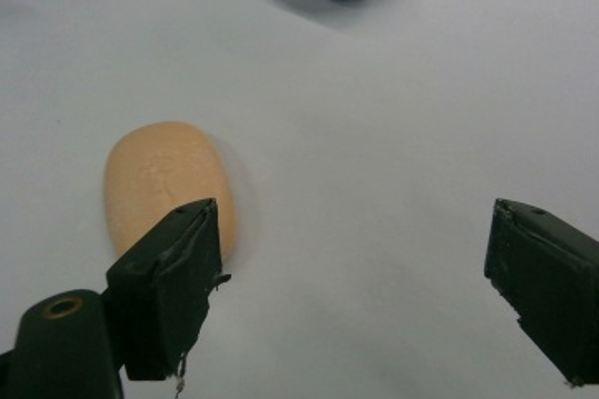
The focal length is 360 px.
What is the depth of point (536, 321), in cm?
7.7
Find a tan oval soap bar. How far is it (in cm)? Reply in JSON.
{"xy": [165, 170], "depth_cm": 17.2}
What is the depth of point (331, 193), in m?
0.20
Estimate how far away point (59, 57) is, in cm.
25.2
